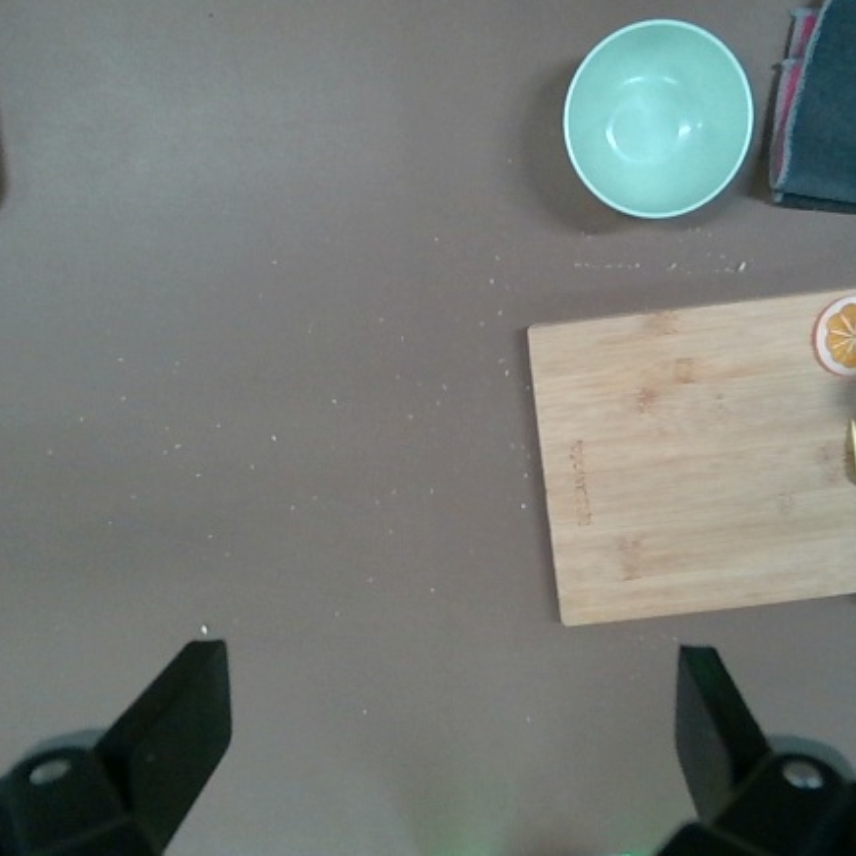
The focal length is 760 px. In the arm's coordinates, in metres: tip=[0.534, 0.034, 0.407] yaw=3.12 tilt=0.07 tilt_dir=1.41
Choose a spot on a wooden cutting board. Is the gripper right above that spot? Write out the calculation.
Wooden cutting board: pixel (705, 490)
Going straight down, the gripper lands at: (495, 365)
Gap right in the image ≈ 0.155 m
Gap up in the image ≈ -0.096 m
Image right, in the arm's axes = (cos(yaw), sin(yaw)) = (cos(3.12), sin(3.12)) = (-1.000, 0.022)
Image up, in the arm's axes = (-sin(yaw), cos(yaw)) = (-0.022, -1.000)
Move = gap right × image right + gap up × image up = 0.155 × (-1.000, 0.022) + (-0.096) × (-0.022, -1.000) = (-0.153, 0.099) m
New position = tip + move = (0.534, 0.034) + (-0.153, 0.099) = (0.381, 0.133) m
Length of the move = √((-0.153)² + 0.099²) = 0.182 m
Lined up (within 0.02 m)? 0.182 ≥ 0.02, so no
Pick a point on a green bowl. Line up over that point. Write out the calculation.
Green bowl: pixel (660, 113)
Going straight down, the gripper lands at: (495, 365)
Gap right in the image ≈ 0.115 m
Gap up in the image ≈ 0.174 m
Image right, in the arm's axes = (cos(yaw), sin(yaw)) = (cos(3.12), sin(3.12)) = (-1.000, 0.022)
Image up, in the arm's axes = (-sin(yaw), cos(yaw)) = (-0.022, -1.000)
Move = gap right × image right + gap up × image up = 0.115 × (-1.000, 0.022) + 0.174 × (-0.022, -1.000) = (-0.119, -0.171) m
New position = tip + move = (0.534, 0.034) + (-0.119, -0.171) = (0.415, -0.137) m
Length of the move = √((-0.119)² + (-0.171)²) = 0.208 m
Already lined up (within 0.02 m)? 0.208 ≥ 0.02, so no
